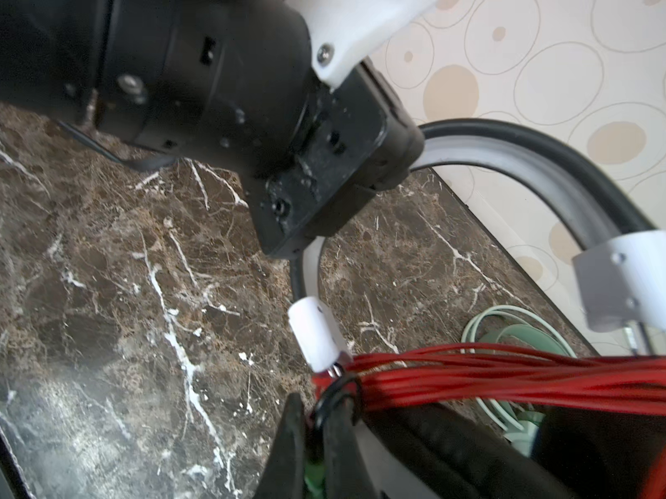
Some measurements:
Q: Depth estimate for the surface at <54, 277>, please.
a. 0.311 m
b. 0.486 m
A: a
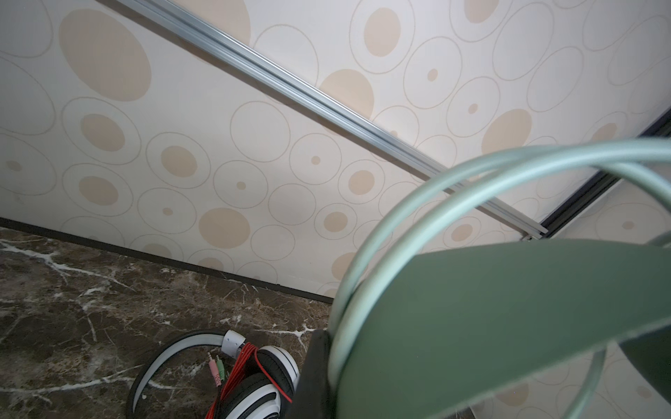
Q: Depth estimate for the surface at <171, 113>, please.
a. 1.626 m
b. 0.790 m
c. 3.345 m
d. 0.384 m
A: d
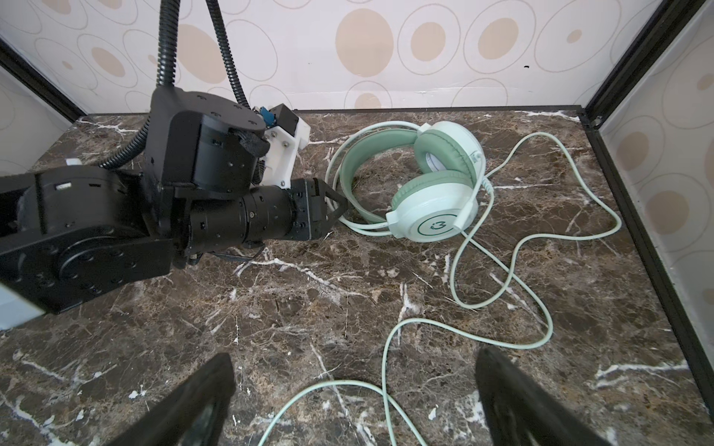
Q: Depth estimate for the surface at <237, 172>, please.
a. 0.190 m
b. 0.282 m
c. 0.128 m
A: a
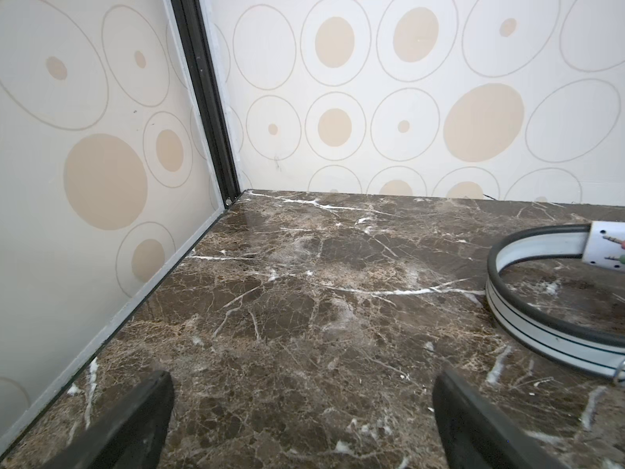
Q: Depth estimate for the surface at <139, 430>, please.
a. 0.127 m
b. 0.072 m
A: b
